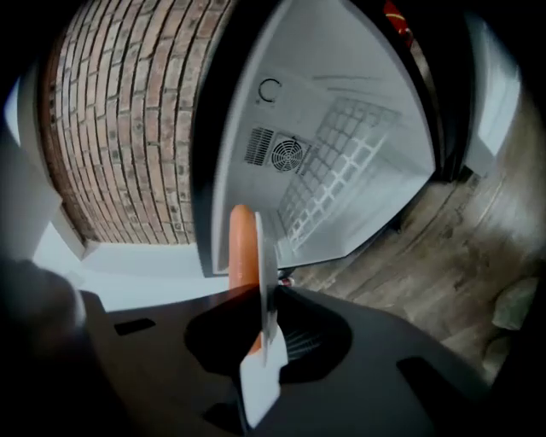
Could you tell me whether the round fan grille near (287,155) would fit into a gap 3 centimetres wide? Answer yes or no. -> no
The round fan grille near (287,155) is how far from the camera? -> 29.1 centimetres
